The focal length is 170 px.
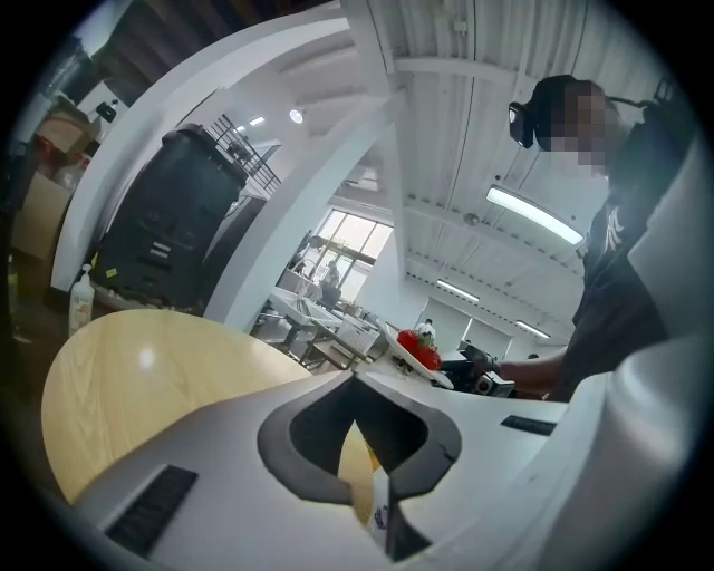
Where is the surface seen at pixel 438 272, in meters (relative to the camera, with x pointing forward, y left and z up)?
(3.064, -1.577, 0.224)

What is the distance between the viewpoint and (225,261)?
879mm

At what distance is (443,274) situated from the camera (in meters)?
3.053

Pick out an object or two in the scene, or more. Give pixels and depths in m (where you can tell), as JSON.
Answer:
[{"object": "plate", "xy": [441, 378]}, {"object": "red fruit", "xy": [420, 349], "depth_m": 0.204}]

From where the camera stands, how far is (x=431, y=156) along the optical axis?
1408mm

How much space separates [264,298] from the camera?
0.844 metres

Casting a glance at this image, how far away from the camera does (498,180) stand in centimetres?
120.8

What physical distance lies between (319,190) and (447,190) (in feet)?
5.417

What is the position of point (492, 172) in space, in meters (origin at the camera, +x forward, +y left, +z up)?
(1.178, -1.296, 1.076)

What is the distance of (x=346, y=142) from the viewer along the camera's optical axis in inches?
31.29

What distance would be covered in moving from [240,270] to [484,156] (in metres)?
2.073

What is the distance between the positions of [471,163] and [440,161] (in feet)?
1.040

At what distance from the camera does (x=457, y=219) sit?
6.225 ft

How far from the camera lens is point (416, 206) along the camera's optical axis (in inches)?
82.07

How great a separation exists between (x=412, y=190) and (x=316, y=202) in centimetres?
166.3

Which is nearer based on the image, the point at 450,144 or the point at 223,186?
the point at 223,186

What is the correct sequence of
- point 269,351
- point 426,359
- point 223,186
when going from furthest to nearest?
point 223,186
point 269,351
point 426,359

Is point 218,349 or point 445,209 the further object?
point 445,209
